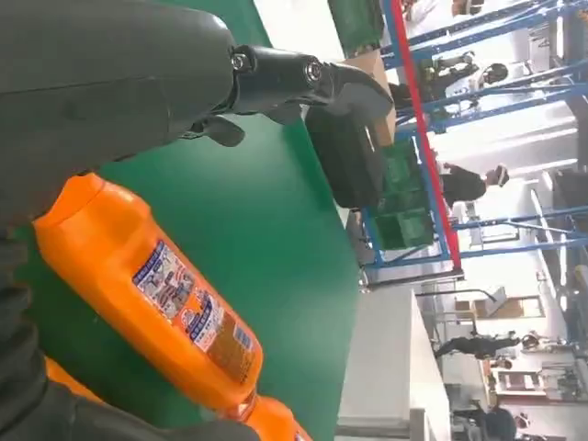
Prompt: Say whether pixel <96, 198> sits closer to the lens than pixel <133, 166> does.
A) Yes
B) No
Response: A)

Prompt: Give me the depth of pixel <129, 403>.
A) 201 millimetres
B) 345 millimetres
Response: B)

Prompt: Please give distance of pixel <129, 403> from pixel <96, 198>.
A) 185 millimetres
B) 85 millimetres
Response: A)

